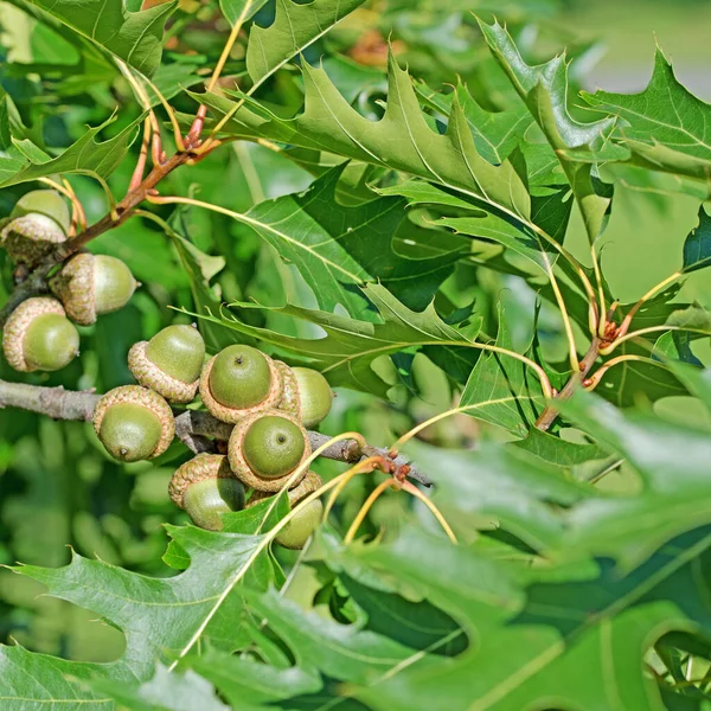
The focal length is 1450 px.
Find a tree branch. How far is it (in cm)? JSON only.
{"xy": [570, 386], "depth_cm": 25.2}
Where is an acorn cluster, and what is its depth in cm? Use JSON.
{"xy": [231, 402], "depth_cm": 26.0}
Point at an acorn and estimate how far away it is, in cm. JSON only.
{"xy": [93, 286], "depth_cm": 28.6}
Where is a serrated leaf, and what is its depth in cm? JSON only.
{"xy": [383, 138], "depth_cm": 25.5}
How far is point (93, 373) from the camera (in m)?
0.36
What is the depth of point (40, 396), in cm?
27.5
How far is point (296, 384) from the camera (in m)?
0.27
